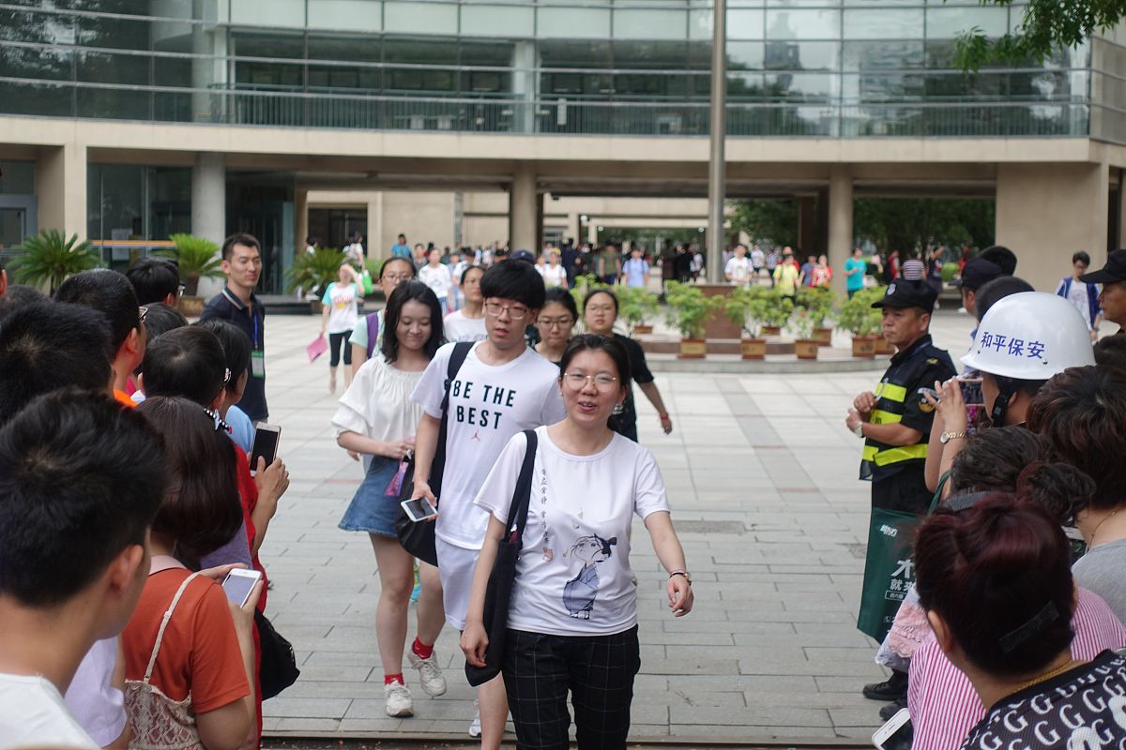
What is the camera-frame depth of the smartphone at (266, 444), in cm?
580.0
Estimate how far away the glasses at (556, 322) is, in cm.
915.0
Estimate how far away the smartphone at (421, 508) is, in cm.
730.0
